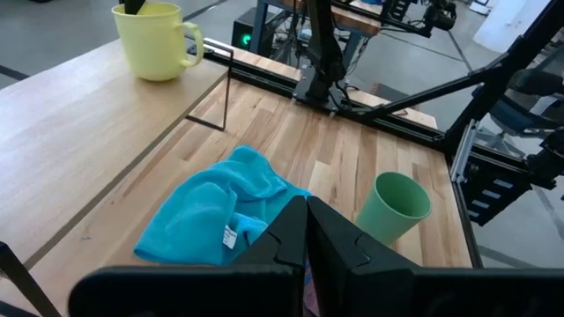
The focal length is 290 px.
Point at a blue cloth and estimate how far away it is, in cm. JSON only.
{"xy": [235, 195], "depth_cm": 41.6}
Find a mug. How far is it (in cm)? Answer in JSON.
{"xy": [150, 29], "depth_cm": 36.3}
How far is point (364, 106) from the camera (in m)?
0.775
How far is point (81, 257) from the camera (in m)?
0.363
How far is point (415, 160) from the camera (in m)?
0.694
